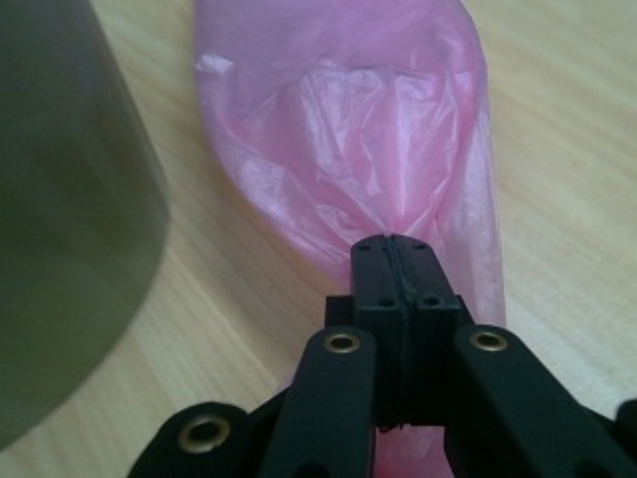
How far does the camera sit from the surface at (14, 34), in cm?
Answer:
Estimated at 8.4cm.
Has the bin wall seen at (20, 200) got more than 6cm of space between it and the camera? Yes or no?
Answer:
yes
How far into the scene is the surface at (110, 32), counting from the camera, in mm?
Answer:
The camera is 227mm from the surface at (110, 32).
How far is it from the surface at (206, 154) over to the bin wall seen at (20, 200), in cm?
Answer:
9.1cm
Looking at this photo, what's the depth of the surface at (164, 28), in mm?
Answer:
Close to 226mm.
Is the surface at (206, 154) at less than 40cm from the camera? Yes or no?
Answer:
yes
